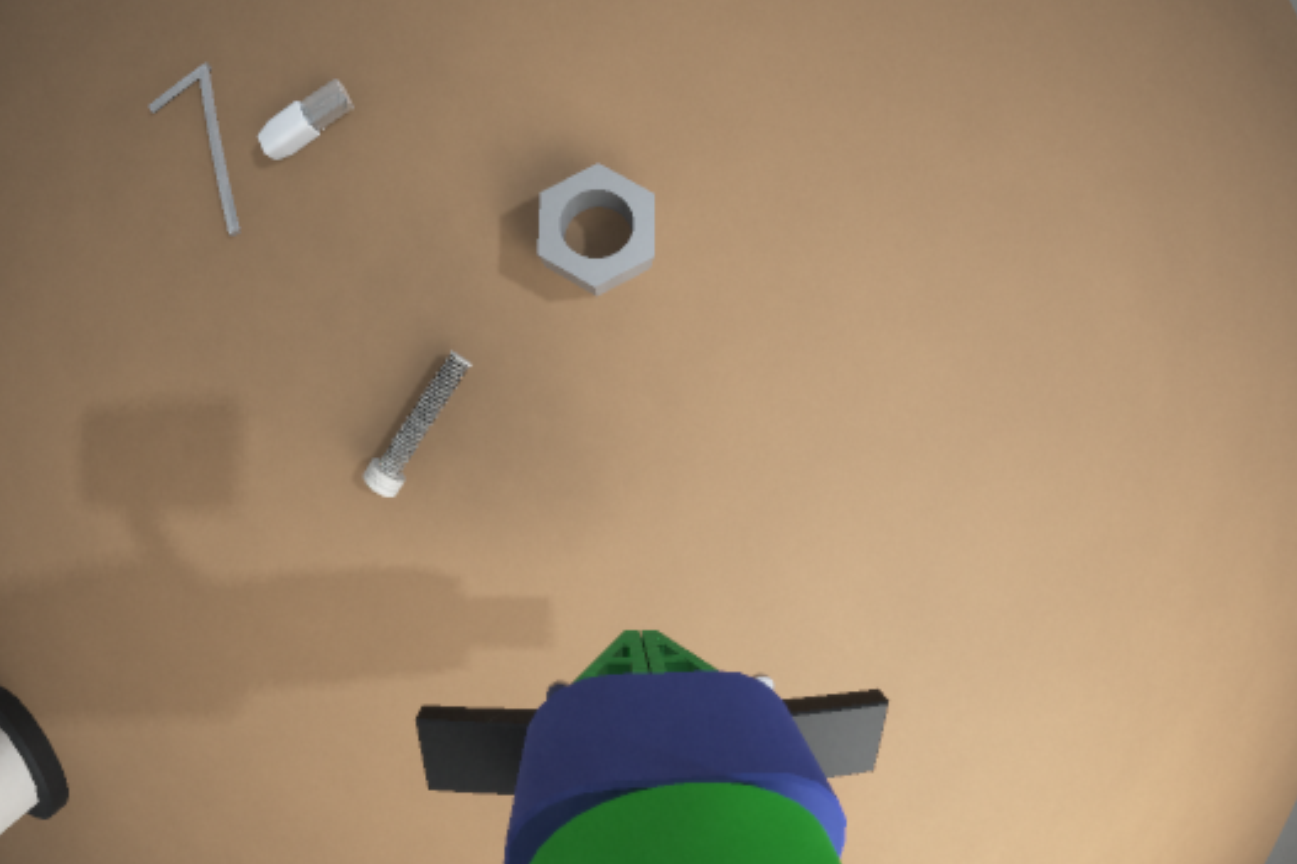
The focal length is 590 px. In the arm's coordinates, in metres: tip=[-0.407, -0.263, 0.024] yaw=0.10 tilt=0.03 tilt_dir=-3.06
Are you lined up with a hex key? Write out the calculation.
Hex key: pixel (215, 139)
Where the gripper would land: (635, 591)
Offset right in the picture ~ -0.151 m
Offset up in the picture ~ 0.168 m
Picture right, in the arm's axes = (cos(yaw), sin(yaw)) = (cos(0.10), sin(0.10)) = (0.995, 0.100)
Picture up, in the arm's axes = (-sin(yaw), cos(yaw)) = (-0.100, 0.995)
Move = offset right * picture right + offset up * picture up = -0.151 * (0.995, 0.100) + 0.168 * (-0.100, 0.995) = (-0.167, 0.152) m
Goal = tip + move = (-0.407, -0.263) + (-0.167, 0.152) = (-0.574, -0.111) m
Length of the move = sqrt((-0.167)**2 + 0.152**2) = 0.226 m
Lined up (within 0.02 m)? 0.226 >= 0.02, so no
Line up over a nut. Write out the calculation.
Nut: pixel (586, 198)
Where the gripper would land: (635, 591)
Offset right in the picture ~ -0.013 m
Offset up in the picture ~ 0.121 m
Picture right, in the arm's axes = (cos(yaw), sin(yaw)) = (cos(0.10), sin(0.10)) = (0.995, 0.100)
Picture up, in the arm's axes = (-sin(yaw), cos(yaw)) = (-0.100, 0.995)
Move = offset right * picture right + offset up * picture up = -0.013 * (0.995, 0.100) + 0.121 * (-0.100, 0.995) = (-0.025, 0.119) m
Goal = tip + move = (-0.407, -0.263) + (-0.025, 0.119) = (-0.432, -0.144) m
Length of the move = sqrt((-0.025)**2 + 0.119**2) = 0.122 m
Lined up before moving (within 0.02 m)? 0.122 >= 0.02, so no
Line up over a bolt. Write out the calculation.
Bolt: pixel (417, 429)
Where the gripper would land: (635, 591)
Offset right in the picture ~ -0.065 m
Offset up in the picture ~ 0.054 m
Picture right, in the arm's axes = (cos(yaw), sin(yaw)) = (cos(0.10), sin(0.10)) = (0.995, 0.100)
Picture up, in the arm's axes = (-sin(yaw), cos(yaw)) = (-0.100, 0.995)
Move = offset right * picture right + offset up * picture up = -0.065 * (0.995, 0.100) + 0.054 * (-0.100, 0.995) = (-0.070, 0.047) m
Goal = tip + move = (-0.407, -0.263) + (-0.070, 0.047) = (-0.477, -0.216) m
Length of the move = sqrt((-0.070)**2 + 0.047**2) = 0.084 m
Lined up before moving (within 0.02 m)? 0.084 >= 0.02, so no
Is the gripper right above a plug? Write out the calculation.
Plug: pixel (303, 121)
Where the gripper would land: (635, 591)
Offset right in the picture ~ -0.106 m
Offset up in the picture ~ 0.159 m
Picture right, in the arm's axes = (cos(yaw), sin(yaw)) = (cos(0.10), sin(0.10)) = (0.995, 0.100)
Picture up, in the arm's axes = (-sin(yaw), cos(yaw)) = (-0.100, 0.995)
Move = offset right * picture right + offset up * picture up = -0.106 * (0.995, 0.100) + 0.159 * (-0.100, 0.995) = (-0.121, 0.148) m
Goal = tip + move = (-0.407, -0.263) + (-0.121, 0.148) = (-0.528, -0.115) m
Length of the move = sqrt((-0.121)**2 + 0.148**2) = 0.191 m
Lined up (within 0.02 m)? 0.191 >= 0.02, so no
